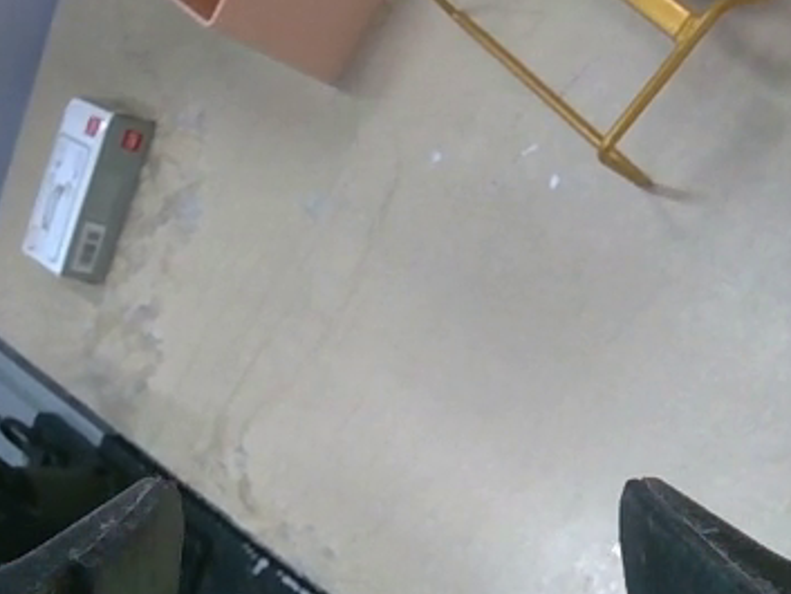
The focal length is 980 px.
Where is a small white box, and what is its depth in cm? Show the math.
Position in the image: (92, 178)
Endpoints: (59, 275), (113, 113)
Size in the image = sqrt((113 - 59)^2 + (275 - 113)^2) = 171 px
True size: about 10.8 cm
Distance = focal length * true size / size in the image = 980 * 10.8 / 171 = 61.9 cm
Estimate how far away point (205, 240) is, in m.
0.590
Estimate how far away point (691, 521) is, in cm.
12.1
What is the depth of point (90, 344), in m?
0.656
